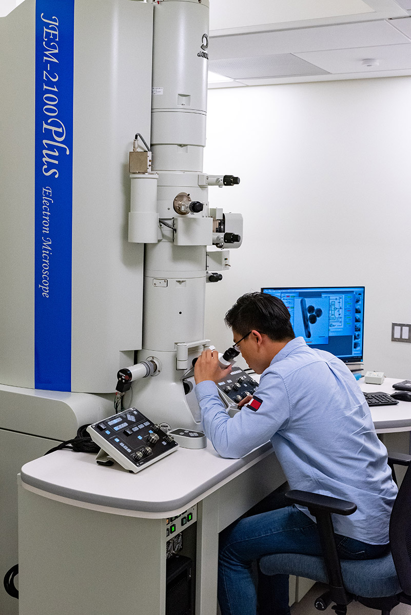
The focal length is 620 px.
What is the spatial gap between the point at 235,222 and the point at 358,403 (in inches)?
31.7

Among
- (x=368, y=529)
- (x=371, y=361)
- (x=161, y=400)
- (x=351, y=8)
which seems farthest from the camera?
(x=371, y=361)

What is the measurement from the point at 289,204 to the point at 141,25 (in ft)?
7.60

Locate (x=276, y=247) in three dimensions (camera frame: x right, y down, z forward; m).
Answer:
(0.48, -0.41, 4.24)

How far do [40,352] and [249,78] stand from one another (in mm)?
2578

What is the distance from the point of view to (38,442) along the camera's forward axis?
2062 millimetres

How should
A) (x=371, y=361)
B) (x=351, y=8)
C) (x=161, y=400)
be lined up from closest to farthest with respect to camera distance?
(x=161, y=400) < (x=351, y=8) < (x=371, y=361)

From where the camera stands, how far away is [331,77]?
381 centimetres

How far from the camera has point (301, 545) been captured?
1832mm

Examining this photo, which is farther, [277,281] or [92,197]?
[277,281]

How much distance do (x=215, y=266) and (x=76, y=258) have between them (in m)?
0.51

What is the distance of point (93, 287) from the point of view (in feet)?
6.69

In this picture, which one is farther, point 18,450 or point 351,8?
point 351,8

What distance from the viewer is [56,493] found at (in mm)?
1642

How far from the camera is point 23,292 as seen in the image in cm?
214

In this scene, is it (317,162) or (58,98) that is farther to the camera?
(317,162)

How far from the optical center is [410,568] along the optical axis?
5.38 ft

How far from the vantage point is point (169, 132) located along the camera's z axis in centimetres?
205

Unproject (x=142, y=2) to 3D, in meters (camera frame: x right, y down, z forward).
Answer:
(-0.20, -1.00, 2.02)

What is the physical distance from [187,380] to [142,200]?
2.16ft

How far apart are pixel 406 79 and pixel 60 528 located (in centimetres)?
322

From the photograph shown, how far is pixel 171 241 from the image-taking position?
6.80ft

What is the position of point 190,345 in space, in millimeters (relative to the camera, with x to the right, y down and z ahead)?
(-52, 129, 2098)
